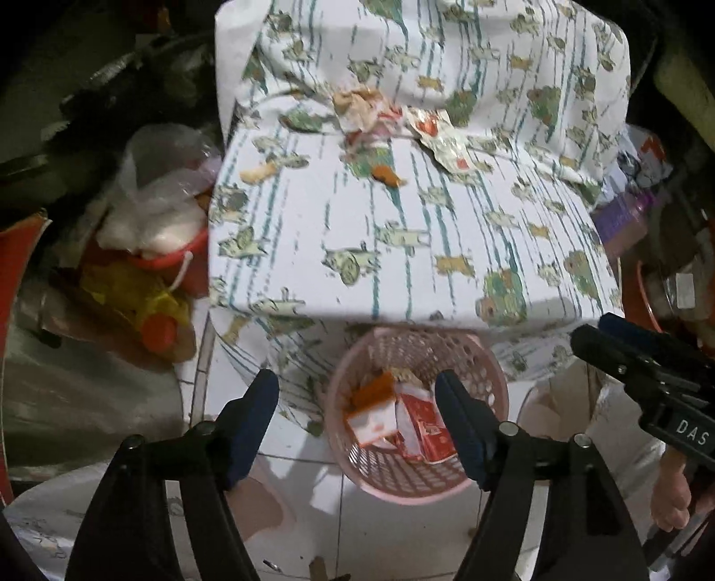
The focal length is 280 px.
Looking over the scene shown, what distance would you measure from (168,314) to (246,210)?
0.922 feet

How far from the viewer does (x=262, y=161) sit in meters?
0.296

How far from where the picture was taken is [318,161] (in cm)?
30.4

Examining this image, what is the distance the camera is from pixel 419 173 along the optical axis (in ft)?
1.017

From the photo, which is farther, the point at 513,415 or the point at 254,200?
the point at 513,415

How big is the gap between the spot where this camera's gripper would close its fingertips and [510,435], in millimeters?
79

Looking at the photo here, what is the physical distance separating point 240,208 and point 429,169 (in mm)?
235

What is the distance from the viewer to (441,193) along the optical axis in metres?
0.298

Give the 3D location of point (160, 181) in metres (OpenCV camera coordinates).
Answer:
(-0.292, -0.177, 0.301)

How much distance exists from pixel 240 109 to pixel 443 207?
0.315 meters

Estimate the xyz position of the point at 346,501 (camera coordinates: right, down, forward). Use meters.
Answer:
(-0.020, 0.392, 0.434)

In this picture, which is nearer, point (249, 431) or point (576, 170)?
point (249, 431)

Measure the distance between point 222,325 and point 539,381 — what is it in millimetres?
667

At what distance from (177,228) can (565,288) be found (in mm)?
534

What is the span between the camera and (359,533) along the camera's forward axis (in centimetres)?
40.4

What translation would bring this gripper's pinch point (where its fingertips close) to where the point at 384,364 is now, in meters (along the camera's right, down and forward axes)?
(0.046, 0.069, 0.316)

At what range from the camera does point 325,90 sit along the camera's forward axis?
1.011ft

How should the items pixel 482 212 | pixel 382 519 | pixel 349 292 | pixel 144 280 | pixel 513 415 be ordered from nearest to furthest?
1. pixel 349 292
2. pixel 482 212
3. pixel 144 280
4. pixel 382 519
5. pixel 513 415

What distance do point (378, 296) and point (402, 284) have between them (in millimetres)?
25

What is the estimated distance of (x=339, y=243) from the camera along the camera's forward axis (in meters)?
0.256

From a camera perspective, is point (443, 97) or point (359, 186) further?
point (443, 97)

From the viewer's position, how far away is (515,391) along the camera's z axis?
53.5 centimetres

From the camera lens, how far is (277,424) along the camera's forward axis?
483 millimetres

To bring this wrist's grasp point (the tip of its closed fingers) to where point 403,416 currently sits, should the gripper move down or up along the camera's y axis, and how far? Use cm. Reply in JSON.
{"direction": "down", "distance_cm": 12.8}

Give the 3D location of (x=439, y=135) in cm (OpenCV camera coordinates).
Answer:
(11.5, -23.3, 32.3)

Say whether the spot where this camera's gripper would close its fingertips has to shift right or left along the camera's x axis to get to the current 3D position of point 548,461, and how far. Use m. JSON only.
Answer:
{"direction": "right", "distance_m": 0.057}

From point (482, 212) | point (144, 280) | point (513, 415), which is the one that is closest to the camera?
point (482, 212)
